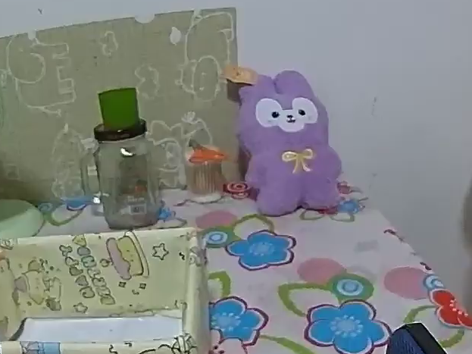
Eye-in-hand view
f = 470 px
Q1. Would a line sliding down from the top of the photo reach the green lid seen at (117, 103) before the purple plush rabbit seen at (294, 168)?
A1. Yes.

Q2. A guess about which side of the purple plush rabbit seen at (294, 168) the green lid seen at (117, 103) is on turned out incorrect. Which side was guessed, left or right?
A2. Right.

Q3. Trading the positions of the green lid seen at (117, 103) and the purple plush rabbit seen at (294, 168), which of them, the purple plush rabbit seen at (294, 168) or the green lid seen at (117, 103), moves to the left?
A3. The purple plush rabbit.

